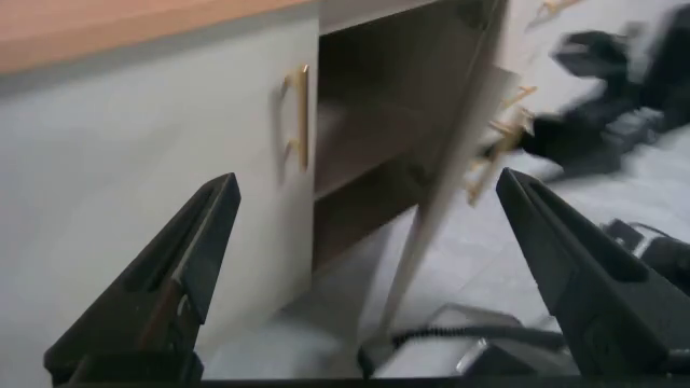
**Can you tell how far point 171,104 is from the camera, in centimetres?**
28.0 centimetres

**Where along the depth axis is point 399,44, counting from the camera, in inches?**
29.1 inches

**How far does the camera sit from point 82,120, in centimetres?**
24.0 centimetres

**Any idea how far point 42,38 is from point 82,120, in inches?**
2.5 inches

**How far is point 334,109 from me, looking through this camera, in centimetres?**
75.0 centimetres

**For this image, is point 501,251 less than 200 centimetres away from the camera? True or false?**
True

